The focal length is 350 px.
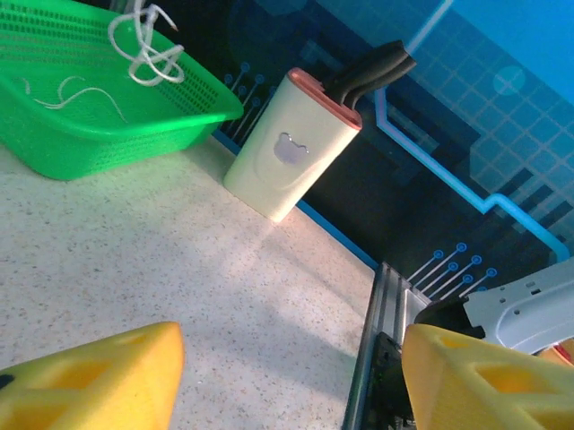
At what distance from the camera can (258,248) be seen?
0.50m

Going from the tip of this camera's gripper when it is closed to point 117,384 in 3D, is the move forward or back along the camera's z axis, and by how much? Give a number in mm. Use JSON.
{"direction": "back", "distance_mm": 31}

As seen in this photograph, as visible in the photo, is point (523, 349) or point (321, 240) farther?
point (321, 240)

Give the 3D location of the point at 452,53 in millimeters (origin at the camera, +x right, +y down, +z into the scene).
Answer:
(266, -259, 556)

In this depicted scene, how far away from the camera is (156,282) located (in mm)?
355

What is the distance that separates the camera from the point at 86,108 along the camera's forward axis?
0.49m

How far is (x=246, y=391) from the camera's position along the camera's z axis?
0.33 m

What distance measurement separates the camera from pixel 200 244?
435 millimetres

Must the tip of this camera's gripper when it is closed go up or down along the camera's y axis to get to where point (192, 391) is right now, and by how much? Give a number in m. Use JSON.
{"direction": "down", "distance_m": 0.117}

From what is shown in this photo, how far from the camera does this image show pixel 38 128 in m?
0.31

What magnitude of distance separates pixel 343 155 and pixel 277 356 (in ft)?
1.35

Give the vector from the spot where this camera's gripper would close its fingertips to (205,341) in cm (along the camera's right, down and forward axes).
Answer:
(-8.0, 9.0, 24.6)

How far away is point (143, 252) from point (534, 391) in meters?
0.37

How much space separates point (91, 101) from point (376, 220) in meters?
0.53

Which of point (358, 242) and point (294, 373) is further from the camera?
point (358, 242)

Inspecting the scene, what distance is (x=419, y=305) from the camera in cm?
65.9

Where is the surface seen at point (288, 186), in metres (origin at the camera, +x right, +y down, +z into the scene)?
(0.002, -0.042, 0.536)

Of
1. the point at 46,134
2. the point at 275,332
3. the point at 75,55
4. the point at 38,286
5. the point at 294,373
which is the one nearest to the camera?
the point at 38,286

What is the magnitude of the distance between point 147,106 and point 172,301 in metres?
0.39

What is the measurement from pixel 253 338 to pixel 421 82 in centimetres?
48.8

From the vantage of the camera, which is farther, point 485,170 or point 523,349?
point 485,170

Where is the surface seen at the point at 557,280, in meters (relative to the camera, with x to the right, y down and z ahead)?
(0.250, 0.061, 0.319)

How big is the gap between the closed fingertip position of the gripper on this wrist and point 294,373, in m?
0.31

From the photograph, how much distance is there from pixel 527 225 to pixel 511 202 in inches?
1.95

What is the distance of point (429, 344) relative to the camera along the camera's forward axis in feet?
0.25

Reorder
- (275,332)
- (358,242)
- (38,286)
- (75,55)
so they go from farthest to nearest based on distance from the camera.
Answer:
(358,242), (75,55), (275,332), (38,286)

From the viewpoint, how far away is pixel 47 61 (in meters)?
0.49
